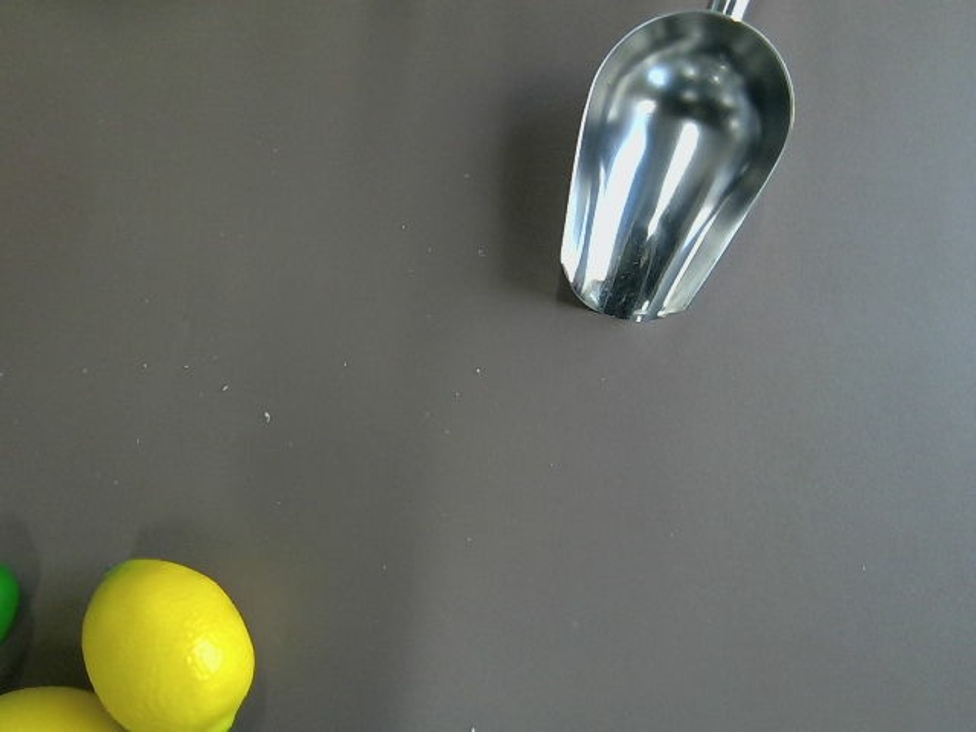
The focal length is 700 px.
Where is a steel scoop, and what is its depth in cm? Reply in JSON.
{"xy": [679, 166], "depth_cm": 36.3}
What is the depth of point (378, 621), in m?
0.361
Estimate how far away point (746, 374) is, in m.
0.365
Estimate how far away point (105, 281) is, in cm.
38.1
